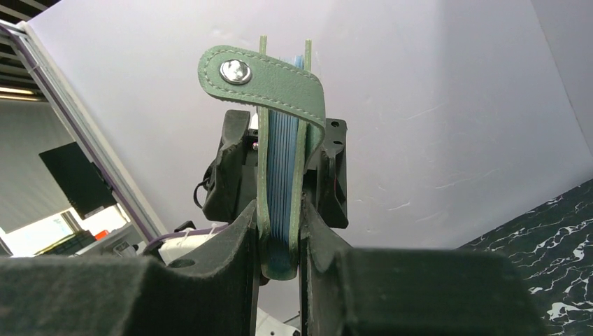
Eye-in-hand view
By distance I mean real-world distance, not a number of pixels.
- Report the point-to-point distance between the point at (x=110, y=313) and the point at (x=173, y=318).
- ~1.3 centimeters
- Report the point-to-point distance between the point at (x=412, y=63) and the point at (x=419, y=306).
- ~76.4 centimeters
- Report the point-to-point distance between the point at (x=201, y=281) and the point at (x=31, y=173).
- ~364.8 centimeters
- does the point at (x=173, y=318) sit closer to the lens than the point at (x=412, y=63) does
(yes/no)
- yes
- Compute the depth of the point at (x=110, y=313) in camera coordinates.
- ~3.3 centimeters
